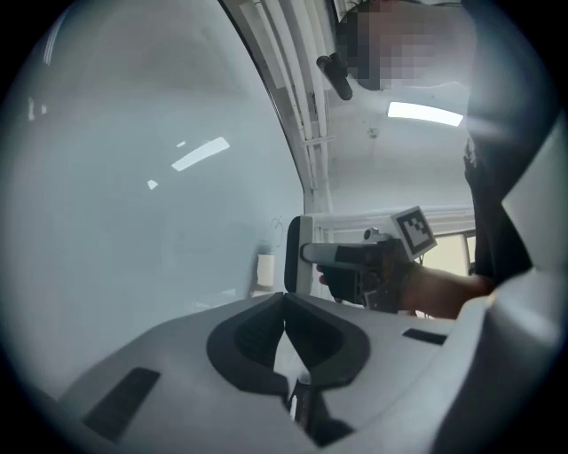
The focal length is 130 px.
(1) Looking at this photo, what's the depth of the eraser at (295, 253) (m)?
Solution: 0.183
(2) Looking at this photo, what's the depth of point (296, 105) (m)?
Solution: 1.068
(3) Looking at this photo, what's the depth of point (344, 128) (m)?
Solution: 1.726
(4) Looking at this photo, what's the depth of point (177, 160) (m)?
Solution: 0.079
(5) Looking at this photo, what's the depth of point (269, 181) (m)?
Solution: 0.253
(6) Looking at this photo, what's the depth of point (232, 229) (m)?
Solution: 0.144
